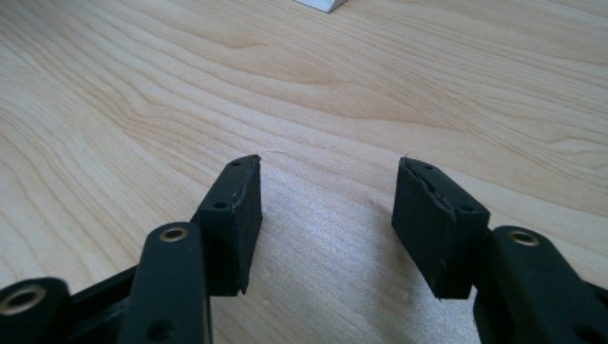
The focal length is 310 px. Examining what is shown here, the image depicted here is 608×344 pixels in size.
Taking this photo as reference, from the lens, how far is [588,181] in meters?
0.119

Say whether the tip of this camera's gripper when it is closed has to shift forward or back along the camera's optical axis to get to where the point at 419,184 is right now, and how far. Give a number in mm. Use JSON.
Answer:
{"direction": "back", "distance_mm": 34}

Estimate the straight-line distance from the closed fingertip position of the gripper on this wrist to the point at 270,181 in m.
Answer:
0.022

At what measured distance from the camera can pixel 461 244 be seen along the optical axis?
2.59 inches

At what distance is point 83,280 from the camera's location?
0.095m

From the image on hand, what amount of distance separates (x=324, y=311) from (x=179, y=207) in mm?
61

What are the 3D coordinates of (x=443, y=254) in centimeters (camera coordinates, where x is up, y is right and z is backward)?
(-1.8, 3.1, -6.8)

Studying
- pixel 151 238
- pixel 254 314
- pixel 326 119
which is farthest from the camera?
pixel 326 119

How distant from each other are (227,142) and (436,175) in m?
0.082

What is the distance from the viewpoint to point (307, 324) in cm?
8.9

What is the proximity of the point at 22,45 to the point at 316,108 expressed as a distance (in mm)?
162

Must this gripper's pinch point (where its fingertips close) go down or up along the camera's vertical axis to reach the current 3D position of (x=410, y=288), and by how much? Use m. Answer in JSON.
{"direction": "down", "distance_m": 0.029}

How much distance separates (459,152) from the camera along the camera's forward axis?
0.415 ft

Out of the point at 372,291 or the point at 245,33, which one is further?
the point at 245,33

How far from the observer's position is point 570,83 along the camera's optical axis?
0.153 m

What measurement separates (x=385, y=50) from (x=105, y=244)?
155mm

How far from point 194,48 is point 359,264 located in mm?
139

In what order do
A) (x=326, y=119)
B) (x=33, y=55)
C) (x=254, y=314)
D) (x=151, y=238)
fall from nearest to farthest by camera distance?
1. (x=151, y=238)
2. (x=254, y=314)
3. (x=326, y=119)
4. (x=33, y=55)

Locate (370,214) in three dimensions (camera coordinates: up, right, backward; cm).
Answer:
(-1.5, 2.4, -11.0)

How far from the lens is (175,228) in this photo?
6.6 cm

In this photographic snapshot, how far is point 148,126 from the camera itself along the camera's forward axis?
5.21 inches

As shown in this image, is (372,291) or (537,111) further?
(537,111)

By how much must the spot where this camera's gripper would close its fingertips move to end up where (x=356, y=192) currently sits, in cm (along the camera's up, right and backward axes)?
(-0.1, 1.1, -0.2)

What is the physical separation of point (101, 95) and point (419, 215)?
146 mm

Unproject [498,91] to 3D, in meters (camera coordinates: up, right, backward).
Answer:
(0.039, 0.094, -0.149)

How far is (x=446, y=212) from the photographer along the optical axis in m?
0.067

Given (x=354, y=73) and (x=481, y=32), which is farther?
(x=481, y=32)
